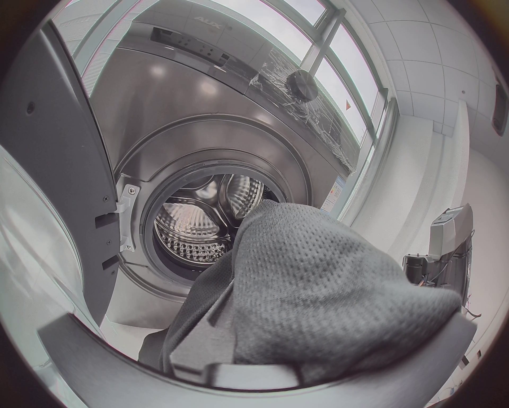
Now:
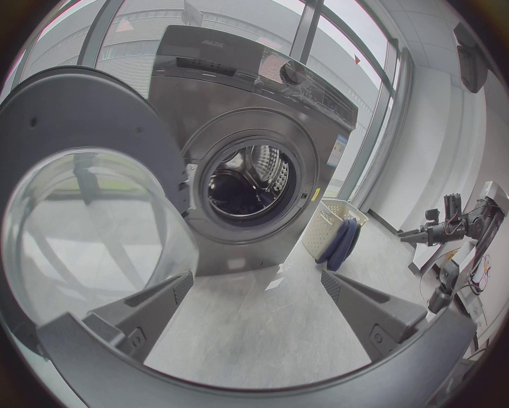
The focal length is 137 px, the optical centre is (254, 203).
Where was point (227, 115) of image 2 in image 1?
[200, 119]
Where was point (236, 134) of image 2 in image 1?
[208, 151]
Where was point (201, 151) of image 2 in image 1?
[151, 168]
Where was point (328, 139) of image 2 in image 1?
[327, 179]
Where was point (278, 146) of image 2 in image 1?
[264, 180]
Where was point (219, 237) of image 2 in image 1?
[170, 290]
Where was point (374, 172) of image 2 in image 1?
[351, 215]
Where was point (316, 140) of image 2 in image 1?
[314, 179]
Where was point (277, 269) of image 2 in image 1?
hidden
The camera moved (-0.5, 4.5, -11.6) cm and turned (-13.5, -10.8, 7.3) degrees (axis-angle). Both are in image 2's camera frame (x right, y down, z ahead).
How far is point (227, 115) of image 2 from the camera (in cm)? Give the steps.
In image 1: (200, 119)
Lens distortion: too large to triangulate
Depth ~ 26.7 cm
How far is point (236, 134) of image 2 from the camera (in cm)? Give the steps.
In image 1: (208, 151)
Lens distortion: too large to triangulate
Depth ~ 30.1 cm
